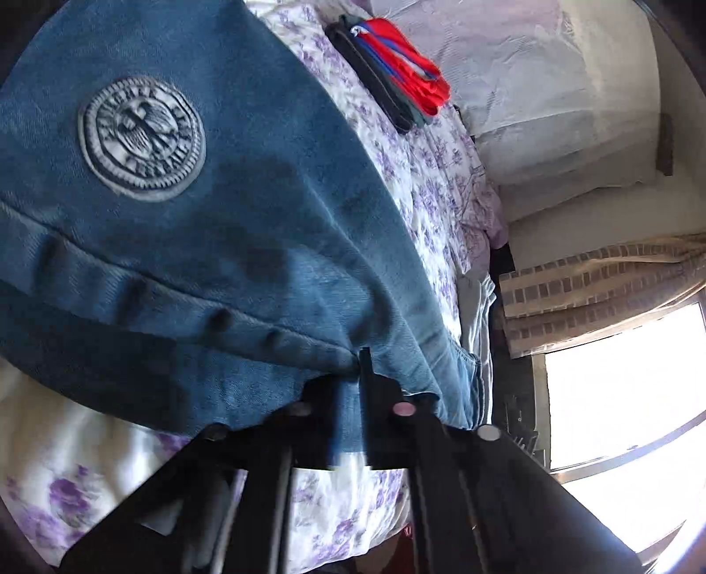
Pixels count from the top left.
### At what distance from the camera does the surface at (530, 395) appear?
(A) 0.731 m
(B) 1.215 m
(A)

### the depth at the surface at (436, 451)?
(A) 0.040 m
(B) 0.061 m
(C) 0.017 m
(D) 0.026 m
(B)

### If I'm looking through this camera, how far away is the surface at (367, 139)?
(A) 0.282 m
(B) 0.160 m
(A)

### In this picture, how far from the camera is the surface at (505, 451)?
(A) 0.061 m
(B) 0.092 m
(A)

### Any idea how far the surface at (420, 113) is from the surface at (367, 139)?
(A) 0.213 m
(B) 0.101 m
(A)

### For the surface at (549, 212) and the surface at (420, 113), whose distance to the camera is larger?
(A) the surface at (549, 212)
(B) the surface at (420, 113)
(A)

